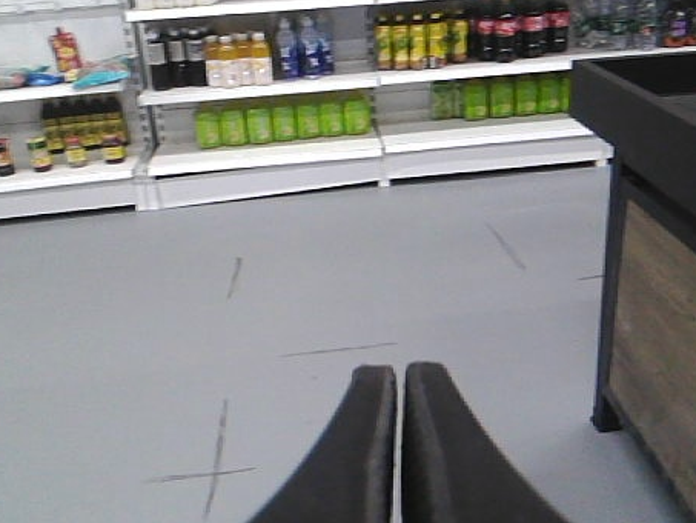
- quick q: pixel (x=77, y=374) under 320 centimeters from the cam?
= Yes.
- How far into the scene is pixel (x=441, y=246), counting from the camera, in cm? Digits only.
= 240.9
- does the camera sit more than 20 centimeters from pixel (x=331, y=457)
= No.
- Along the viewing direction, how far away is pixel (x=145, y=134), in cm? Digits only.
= 317.8
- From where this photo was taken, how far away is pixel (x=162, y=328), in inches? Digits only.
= 82.5
